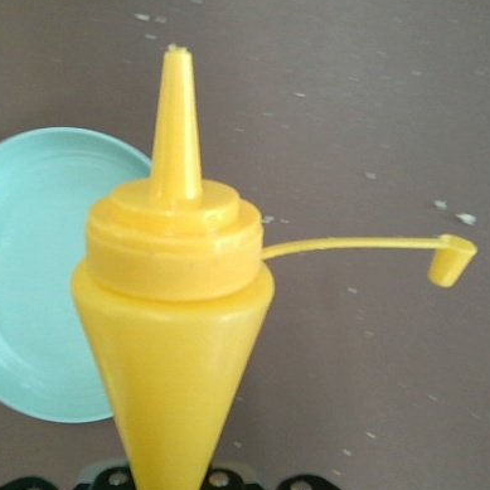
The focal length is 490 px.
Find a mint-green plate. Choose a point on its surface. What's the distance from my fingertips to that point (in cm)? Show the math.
Where the fingertips would meet: at (176, 444), depth ≈ 16.4 cm
Mint-green plate: at (8, 236), depth ≈ 35.5 cm
Ahead = object depth - fingertip depth = 35.5 - 16.4 = 19.1 cm
Right of the fingertips ≈ -13.6 cm
Down from the fingertips ≈ -8.2 cm
Total distance = √(ahead² + right² + down²) = √(19.1² + (-13.6)² + (-8.2)²) = 24.8 cm
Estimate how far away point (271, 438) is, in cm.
33.4
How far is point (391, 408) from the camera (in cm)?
31.7
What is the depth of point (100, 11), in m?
0.34
